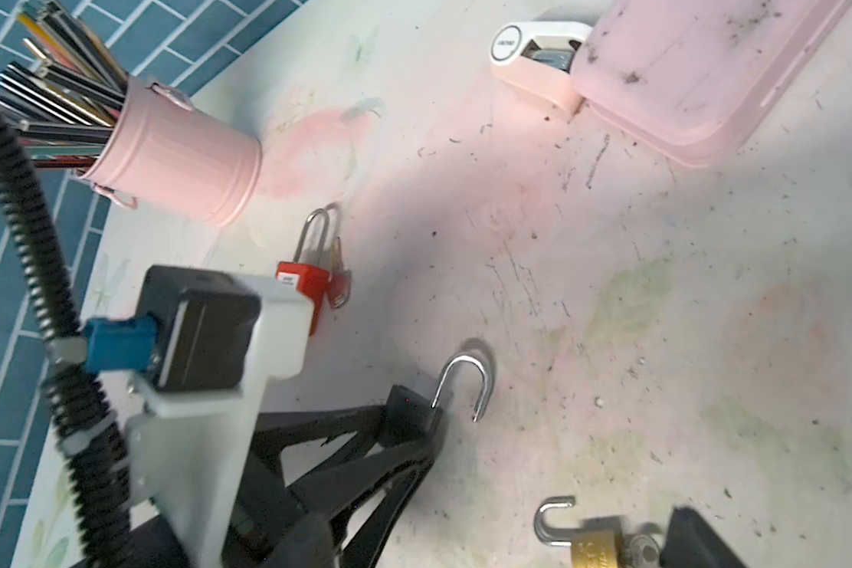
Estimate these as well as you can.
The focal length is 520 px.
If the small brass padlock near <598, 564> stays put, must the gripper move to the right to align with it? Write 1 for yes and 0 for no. 1
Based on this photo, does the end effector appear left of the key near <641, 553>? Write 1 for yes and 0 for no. 1
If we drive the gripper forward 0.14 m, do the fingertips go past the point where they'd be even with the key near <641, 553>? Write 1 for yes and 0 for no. 1
